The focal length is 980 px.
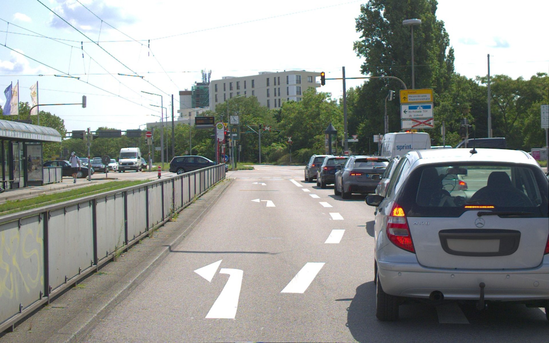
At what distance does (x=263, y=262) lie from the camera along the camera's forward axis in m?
13.8

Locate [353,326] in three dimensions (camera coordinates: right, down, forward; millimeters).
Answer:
(729, 1423, 8852)

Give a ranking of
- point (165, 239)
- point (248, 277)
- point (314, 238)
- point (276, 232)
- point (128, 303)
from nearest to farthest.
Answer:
point (128, 303) → point (248, 277) → point (165, 239) → point (314, 238) → point (276, 232)

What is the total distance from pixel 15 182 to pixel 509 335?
38.7m

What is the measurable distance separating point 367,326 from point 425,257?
3.31 ft

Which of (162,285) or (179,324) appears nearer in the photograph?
(179,324)

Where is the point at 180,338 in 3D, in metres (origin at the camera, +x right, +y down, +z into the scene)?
(-0.76, 1.40, 8.10)

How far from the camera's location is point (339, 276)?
12320mm

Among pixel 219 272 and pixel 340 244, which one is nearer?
pixel 219 272

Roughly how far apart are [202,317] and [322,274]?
378cm

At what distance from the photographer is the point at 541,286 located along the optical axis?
26.2 ft

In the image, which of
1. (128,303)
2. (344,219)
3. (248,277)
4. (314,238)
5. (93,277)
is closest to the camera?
(128,303)

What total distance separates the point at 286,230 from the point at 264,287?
328 inches

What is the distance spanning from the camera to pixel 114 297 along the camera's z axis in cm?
988

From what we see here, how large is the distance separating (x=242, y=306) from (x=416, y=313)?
199cm

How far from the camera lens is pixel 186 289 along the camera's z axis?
36.2 feet

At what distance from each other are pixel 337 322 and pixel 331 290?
2.12 metres

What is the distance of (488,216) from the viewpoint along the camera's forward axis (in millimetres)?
8209

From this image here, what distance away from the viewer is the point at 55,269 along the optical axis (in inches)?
357

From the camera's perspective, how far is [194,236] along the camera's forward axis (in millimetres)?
17836

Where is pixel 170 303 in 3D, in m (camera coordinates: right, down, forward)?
(-1.04, 1.37, 10.00)

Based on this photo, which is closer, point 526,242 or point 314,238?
point 526,242

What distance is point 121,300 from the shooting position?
9650mm
